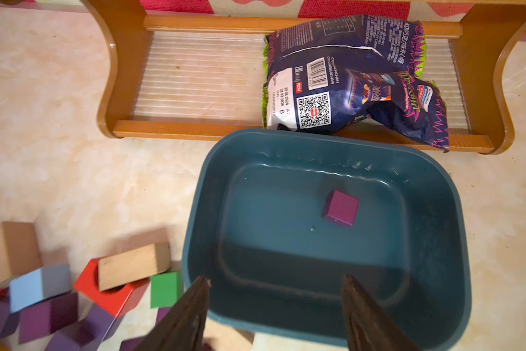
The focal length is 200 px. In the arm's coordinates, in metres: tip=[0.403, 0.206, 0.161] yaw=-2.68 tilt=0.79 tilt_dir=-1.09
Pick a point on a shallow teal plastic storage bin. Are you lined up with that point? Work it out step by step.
Shallow teal plastic storage bin: at (276, 257)
Going straight down, the gripper lands at: (276, 262)
Error right in the image: about 0.000 m
Error up in the image: about 0.005 m
Image right, in the arm's axes = (cos(yaw), sin(yaw)) = (cos(-2.68), sin(-2.68)) = (-0.895, -0.445)
Image up, in the arm's axes = (-sin(yaw), cos(yaw)) = (0.445, -0.895)
Move = error right * image right + error up * image up = 0.000 * (-0.895, -0.445) + 0.005 * (0.445, -0.895) = (0.002, -0.004) m
New position = tip + move = (0.403, 0.206) + (0.002, -0.004) = (0.405, 0.202) m
Length of the move = sqrt(0.002^2 + (-0.004)^2) = 0.004 m
Lined up (within 0.02 m)? 0.004 < 0.02, so yes
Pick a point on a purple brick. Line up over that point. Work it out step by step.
Purple brick: at (340, 210)
Going straight down, the gripper lands at: (276, 262)
Error right in the image: about 0.070 m
Error up in the image: about 0.052 m
Image right, in the arm's axes = (cos(yaw), sin(yaw)) = (cos(-2.68), sin(-2.68)) = (-0.895, -0.445)
Image up, in the arm's axes = (-sin(yaw), cos(yaw)) = (0.445, -0.895)
Move = error right * image right + error up * image up = 0.070 * (-0.895, -0.445) + 0.052 * (0.445, -0.895) = (-0.040, -0.078) m
New position = tip + move = (0.403, 0.206) + (-0.040, -0.078) = (0.363, 0.128) m
Length of the move = sqrt((-0.040)^2 + (-0.078)^2) = 0.088 m
Already lined up (within 0.02 m)? 0.088 >= 0.02, so no
